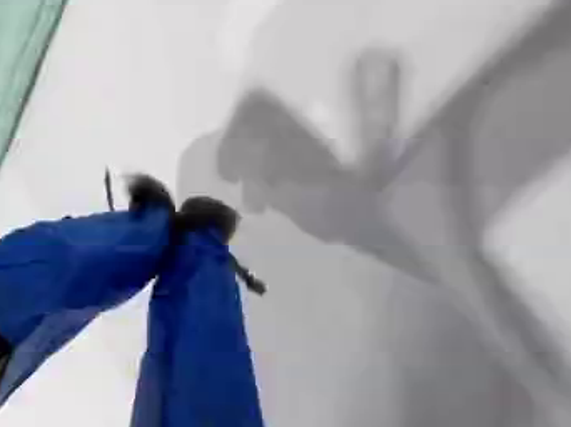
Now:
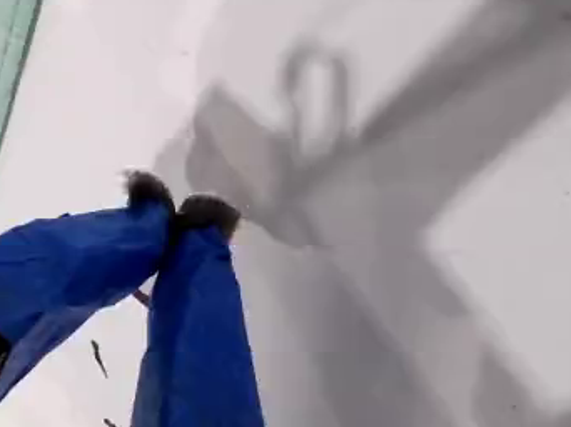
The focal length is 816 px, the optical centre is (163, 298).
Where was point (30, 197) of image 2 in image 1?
[91, 109]
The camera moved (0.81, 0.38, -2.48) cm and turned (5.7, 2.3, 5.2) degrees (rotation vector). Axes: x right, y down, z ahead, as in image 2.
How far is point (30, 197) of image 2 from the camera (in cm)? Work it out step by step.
Match in image 1: (91, 109)
Lens distortion: small
With the camera's turn undone = (91, 109) rotated by (-5.7, -2.3, -5.2) degrees = (46, 201)
Disparity in x = 46 - 30 = 16 px
Pixels from centre = 46 - 163 = -117 px
Depth = (focal length * move right - pixels from centre * move ahead) / disparity = (816 * 0.81 - (-117) * (-2.48)) / 16 = (660.96 - 290.16) / 16 = 370.8 / 16 = 23.2 cm
